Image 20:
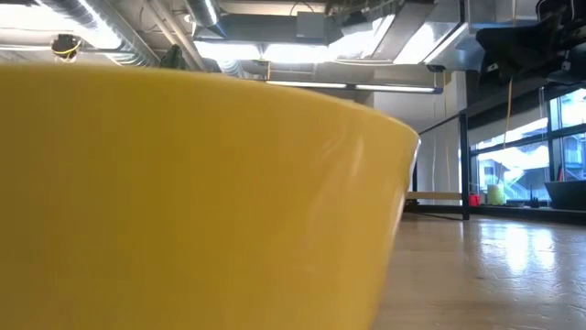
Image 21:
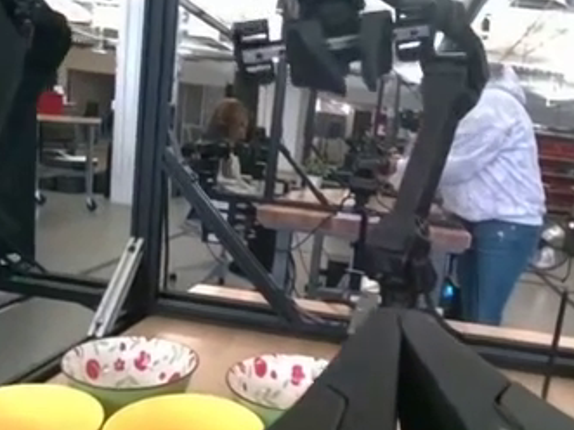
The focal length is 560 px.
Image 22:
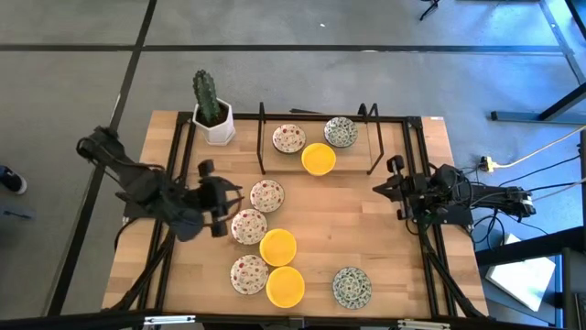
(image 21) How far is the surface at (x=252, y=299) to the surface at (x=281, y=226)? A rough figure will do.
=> About 1050 millimetres.
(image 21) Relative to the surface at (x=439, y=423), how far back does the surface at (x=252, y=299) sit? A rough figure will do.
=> About 820 millimetres.
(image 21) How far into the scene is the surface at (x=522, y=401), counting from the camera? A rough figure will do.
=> About 64 millimetres.
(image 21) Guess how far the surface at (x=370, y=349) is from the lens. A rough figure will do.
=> About 82 millimetres.
